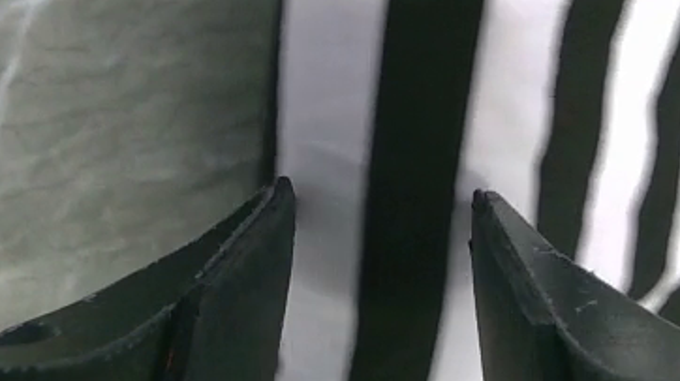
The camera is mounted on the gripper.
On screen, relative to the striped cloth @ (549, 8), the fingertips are lower.
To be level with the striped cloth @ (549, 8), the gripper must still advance 3.2 centimetres.
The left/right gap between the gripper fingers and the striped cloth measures 3.4 centimetres to the right.
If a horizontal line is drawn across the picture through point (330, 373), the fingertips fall above it.
